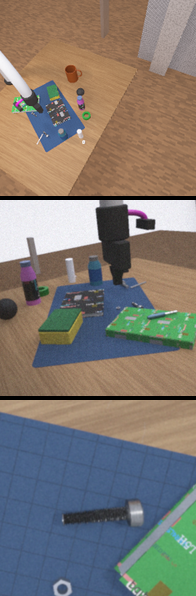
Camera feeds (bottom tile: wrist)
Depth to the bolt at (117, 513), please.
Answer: ~0.18 meters
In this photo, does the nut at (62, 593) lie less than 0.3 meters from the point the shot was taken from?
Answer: Yep
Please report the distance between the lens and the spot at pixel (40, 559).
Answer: ~0.19 meters
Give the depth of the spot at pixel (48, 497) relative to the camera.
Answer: ~0.19 meters
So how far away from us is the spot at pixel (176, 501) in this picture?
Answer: ~0.20 meters
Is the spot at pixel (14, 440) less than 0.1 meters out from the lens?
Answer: Nope
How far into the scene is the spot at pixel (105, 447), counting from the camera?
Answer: ~0.19 meters
